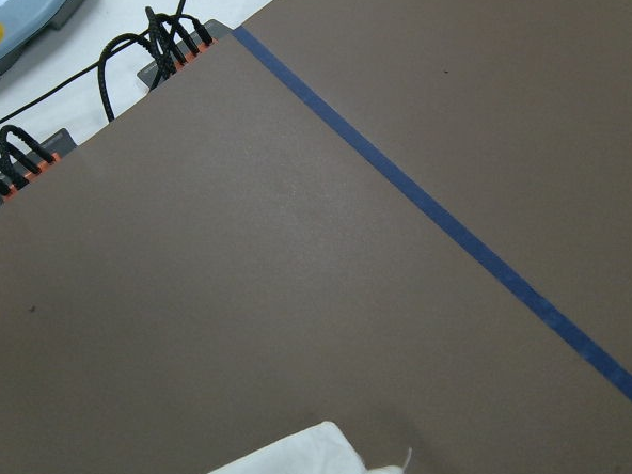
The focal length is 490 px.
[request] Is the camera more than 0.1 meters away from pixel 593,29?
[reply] yes
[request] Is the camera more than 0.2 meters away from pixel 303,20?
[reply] yes
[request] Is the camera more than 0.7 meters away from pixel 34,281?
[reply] no
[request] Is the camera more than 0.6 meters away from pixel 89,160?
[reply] no
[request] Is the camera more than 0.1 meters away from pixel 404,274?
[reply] yes
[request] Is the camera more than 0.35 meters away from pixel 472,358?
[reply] no
